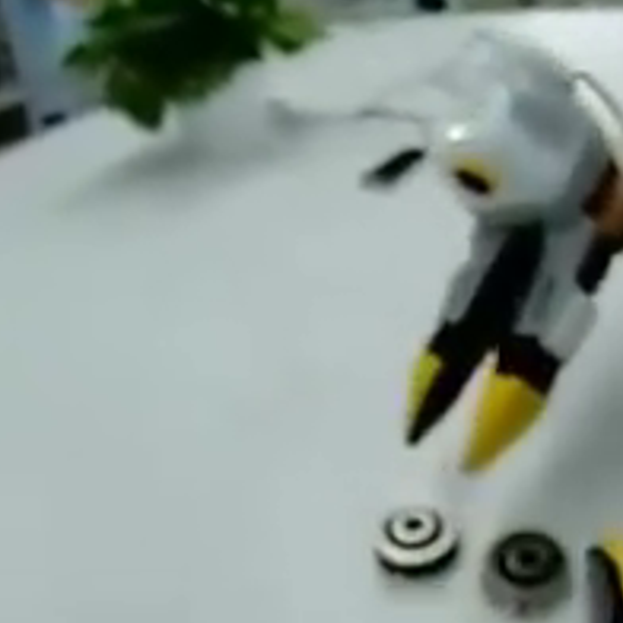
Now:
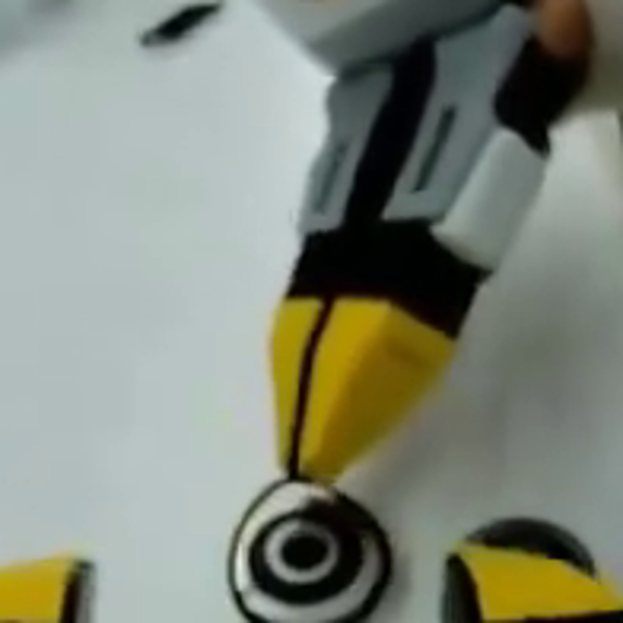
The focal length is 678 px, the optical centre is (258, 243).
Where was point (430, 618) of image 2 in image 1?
[476, 575]
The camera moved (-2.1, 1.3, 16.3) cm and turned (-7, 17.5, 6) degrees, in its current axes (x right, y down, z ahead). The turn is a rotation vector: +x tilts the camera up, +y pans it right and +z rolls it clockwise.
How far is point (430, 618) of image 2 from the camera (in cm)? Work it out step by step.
Same point in image 1: (476, 575)
Lens distortion: too large to triangulate
Depth by eye ≈ 16.1 cm
